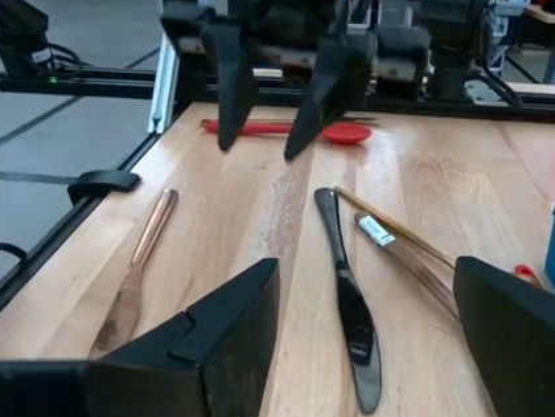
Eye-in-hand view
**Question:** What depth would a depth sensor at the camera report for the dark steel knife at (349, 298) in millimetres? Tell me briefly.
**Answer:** I'd estimate 292 millimetres.

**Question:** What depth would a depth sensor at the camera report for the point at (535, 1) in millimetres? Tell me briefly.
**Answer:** I'd estimate 1868 millimetres.

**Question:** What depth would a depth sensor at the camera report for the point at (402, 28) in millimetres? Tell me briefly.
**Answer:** I'd estimate 255 millimetres.

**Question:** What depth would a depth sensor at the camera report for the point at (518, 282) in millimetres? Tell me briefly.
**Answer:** I'd estimate 83 millimetres.

